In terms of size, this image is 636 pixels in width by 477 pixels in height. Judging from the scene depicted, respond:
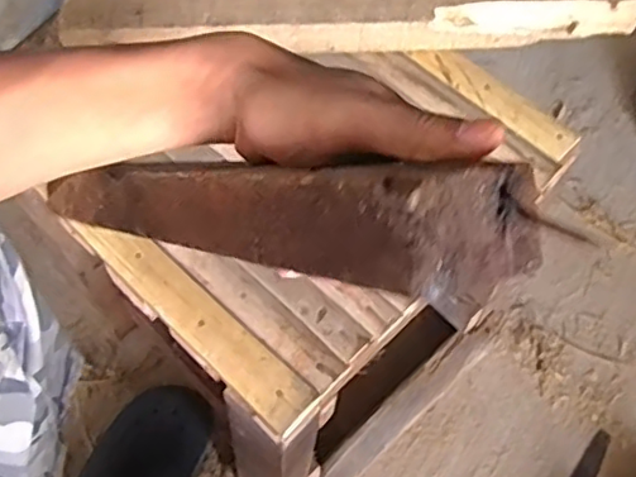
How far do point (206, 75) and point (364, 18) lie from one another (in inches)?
14.92

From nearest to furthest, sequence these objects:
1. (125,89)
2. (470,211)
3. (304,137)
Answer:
(470,211), (304,137), (125,89)

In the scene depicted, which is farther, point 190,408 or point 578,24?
point 190,408

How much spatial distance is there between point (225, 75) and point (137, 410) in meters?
0.63

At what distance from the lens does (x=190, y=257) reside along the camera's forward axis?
569mm

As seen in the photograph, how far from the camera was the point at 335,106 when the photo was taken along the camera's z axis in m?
0.27

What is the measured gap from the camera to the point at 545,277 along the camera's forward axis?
1.01 metres

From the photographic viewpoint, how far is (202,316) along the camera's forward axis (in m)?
0.55

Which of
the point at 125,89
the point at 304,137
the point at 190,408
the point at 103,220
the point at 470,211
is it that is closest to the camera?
the point at 470,211

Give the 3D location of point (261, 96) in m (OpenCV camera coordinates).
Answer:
(-0.023, -0.057, 0.288)

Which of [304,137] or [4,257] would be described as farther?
[4,257]

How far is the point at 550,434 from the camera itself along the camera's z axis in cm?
90.4

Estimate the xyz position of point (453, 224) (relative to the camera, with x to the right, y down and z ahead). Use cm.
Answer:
(4.1, -0.4, 22.1)

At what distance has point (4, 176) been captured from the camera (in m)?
0.33

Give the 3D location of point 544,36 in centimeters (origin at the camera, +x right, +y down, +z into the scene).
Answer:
(21.4, -19.2, 68.2)

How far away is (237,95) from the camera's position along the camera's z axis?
0.30 metres

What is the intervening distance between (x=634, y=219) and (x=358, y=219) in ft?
3.07

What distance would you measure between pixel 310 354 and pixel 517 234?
0.32 metres

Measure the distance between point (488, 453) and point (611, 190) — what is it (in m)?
0.45

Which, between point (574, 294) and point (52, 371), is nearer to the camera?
point (52, 371)

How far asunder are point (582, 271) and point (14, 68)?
867mm

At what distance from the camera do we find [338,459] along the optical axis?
0.83 m

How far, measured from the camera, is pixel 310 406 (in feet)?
1.70
